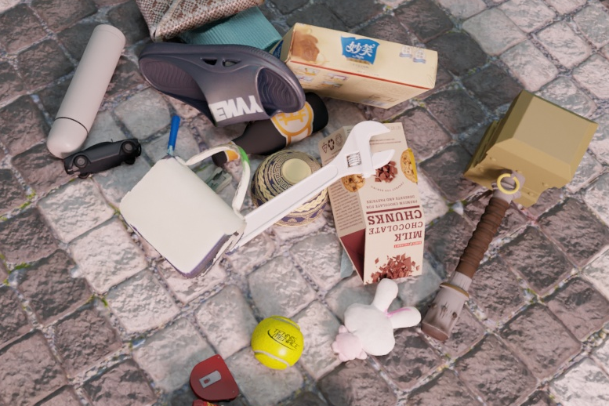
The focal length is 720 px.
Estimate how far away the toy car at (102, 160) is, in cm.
102.2
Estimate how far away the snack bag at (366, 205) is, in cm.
97.7
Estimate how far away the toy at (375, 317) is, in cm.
93.2
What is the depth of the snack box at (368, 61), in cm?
103.3
